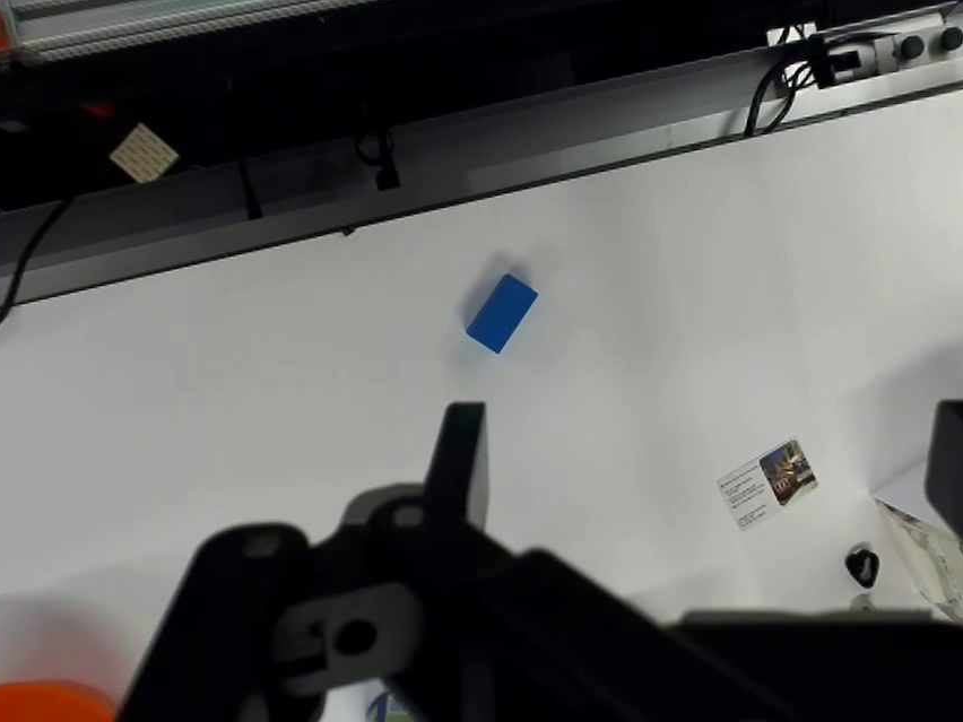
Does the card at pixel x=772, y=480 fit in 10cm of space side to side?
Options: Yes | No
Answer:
Yes
